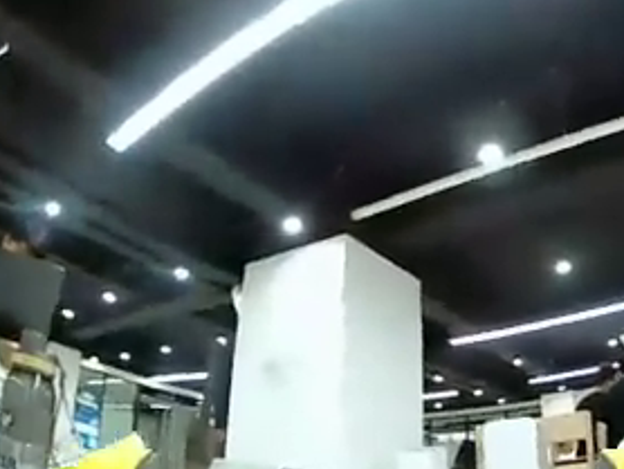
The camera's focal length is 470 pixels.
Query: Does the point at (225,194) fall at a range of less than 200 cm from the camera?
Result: Nope
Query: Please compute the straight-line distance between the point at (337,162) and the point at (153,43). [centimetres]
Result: 147.5 cm
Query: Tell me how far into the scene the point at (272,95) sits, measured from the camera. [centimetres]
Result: 281.9 cm
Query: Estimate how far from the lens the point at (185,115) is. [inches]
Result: 117.4 in
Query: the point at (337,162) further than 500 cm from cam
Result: Nope
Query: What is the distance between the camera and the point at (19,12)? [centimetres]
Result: 225.7 cm
